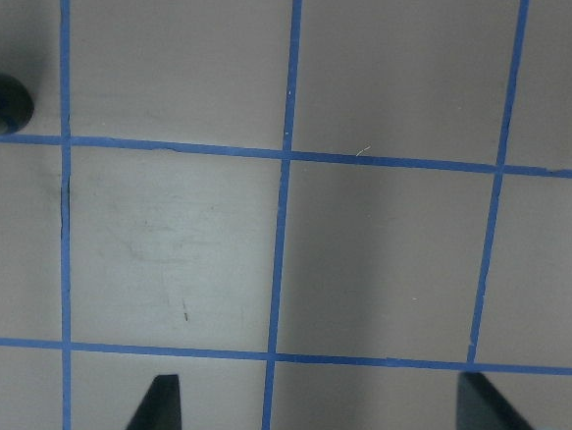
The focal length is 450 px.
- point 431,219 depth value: 52.1 cm
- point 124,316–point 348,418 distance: 29.8 cm
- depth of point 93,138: 49.4 cm
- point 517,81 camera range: 50.1 cm
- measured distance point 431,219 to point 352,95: 16.6 cm
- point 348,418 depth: 55.6 cm
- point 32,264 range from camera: 51.3 cm
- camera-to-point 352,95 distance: 49.7 cm
